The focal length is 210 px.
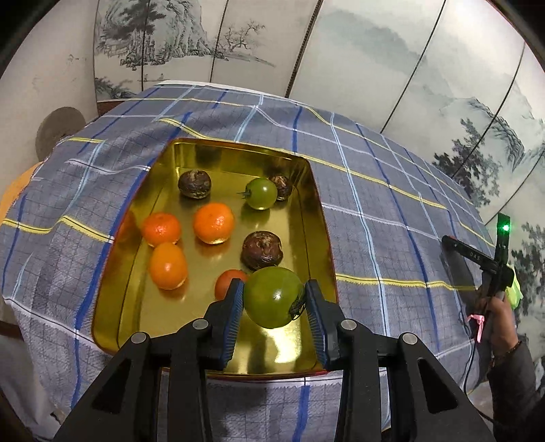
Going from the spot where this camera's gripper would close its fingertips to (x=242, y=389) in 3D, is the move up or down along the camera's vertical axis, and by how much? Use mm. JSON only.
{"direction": "down", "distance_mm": 92}

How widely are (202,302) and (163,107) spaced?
0.43m

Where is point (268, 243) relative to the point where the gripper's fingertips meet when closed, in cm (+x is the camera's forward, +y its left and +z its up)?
(5.5, 0.4, 2.3)

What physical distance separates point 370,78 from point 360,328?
1.00 meters

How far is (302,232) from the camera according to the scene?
242mm

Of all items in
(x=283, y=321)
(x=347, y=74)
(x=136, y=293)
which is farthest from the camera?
(x=347, y=74)

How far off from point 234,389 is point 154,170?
0.22 metres

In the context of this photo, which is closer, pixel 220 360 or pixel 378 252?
pixel 220 360

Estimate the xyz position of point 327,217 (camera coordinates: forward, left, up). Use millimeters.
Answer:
(268, -71, 17)

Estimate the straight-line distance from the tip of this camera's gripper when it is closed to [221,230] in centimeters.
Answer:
8.1

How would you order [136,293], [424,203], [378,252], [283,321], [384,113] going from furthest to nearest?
[384,113] > [424,203] > [378,252] > [136,293] > [283,321]

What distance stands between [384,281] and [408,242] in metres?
0.11

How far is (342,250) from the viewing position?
0.791 ft

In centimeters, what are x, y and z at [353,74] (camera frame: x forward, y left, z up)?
(67.2, -34.8, 67.2)

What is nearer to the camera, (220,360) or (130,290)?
(220,360)

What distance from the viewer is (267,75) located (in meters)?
0.78

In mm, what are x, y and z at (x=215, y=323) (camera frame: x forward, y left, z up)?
(77, 23, -38)

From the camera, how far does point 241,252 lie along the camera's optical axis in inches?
8.17

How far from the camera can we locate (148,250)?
178 mm

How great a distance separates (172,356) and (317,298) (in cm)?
6.9

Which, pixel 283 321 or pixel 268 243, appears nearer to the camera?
pixel 283 321

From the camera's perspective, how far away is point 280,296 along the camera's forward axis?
0.352ft

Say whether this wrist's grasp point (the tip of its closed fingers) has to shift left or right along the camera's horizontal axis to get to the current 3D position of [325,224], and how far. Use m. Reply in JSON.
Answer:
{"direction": "right", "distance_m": 0.048}

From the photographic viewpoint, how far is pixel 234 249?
0.21 m

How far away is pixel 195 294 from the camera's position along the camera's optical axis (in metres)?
0.17

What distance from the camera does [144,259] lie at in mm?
172

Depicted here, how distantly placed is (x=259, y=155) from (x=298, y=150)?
0.434ft
